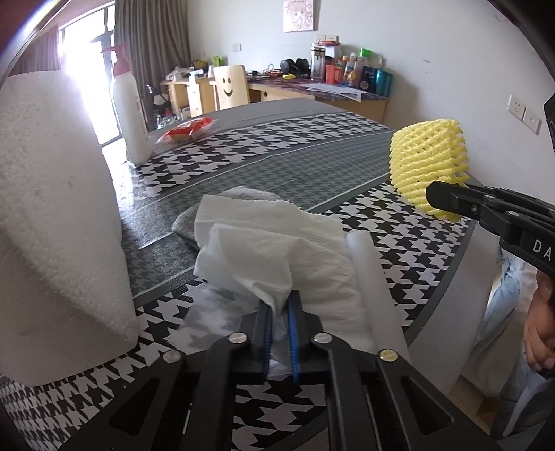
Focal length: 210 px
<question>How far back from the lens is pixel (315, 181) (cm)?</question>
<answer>Approximately 21.8cm.</answer>
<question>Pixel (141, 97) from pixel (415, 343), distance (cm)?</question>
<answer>About 355.1cm.</answer>
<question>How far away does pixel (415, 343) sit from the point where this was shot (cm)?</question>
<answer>Roughly 10.8cm.</answer>
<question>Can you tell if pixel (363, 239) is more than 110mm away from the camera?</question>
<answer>yep</answer>
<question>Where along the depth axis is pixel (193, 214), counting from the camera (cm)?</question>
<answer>The camera is 15.3cm from pixel (193, 214).</answer>
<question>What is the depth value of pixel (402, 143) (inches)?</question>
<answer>Depth: 5.9in.</answer>
